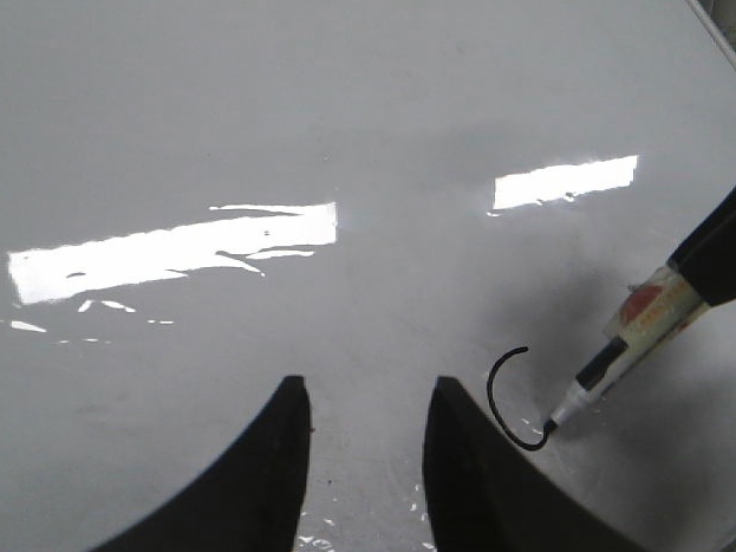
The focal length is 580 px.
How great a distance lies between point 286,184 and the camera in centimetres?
27.2

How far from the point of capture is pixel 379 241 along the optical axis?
28.2 centimetres

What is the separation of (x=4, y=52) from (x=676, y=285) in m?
0.30

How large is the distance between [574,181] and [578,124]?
0.05 meters

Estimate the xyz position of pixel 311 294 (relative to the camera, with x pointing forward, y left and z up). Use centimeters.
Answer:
(25.6, 2.5, -0.8)

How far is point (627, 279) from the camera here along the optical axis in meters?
0.35

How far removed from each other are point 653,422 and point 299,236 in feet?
0.70

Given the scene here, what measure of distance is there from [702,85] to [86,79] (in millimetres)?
496

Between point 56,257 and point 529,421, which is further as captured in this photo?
point 529,421

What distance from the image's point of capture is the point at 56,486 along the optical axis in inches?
7.53

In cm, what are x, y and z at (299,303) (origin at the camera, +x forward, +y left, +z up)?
(25.2, 3.0, -1.2)

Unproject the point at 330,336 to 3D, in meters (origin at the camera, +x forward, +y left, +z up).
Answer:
(0.251, 0.016, -0.026)

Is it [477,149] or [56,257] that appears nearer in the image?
[56,257]

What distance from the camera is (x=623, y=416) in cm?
30.7

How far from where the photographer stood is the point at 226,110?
0.27 meters

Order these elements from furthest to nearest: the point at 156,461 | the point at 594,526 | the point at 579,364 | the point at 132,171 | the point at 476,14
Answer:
1. the point at 476,14
2. the point at 579,364
3. the point at 132,171
4. the point at 156,461
5. the point at 594,526

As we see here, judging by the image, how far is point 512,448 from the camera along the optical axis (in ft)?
0.29

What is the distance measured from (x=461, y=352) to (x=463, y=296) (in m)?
0.03

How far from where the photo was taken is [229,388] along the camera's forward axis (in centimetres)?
22.5

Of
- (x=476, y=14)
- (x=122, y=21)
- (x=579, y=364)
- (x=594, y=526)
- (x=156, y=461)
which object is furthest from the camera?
(x=476, y=14)

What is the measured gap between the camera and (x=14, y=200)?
0.22 metres

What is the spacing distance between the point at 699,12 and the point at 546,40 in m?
0.27
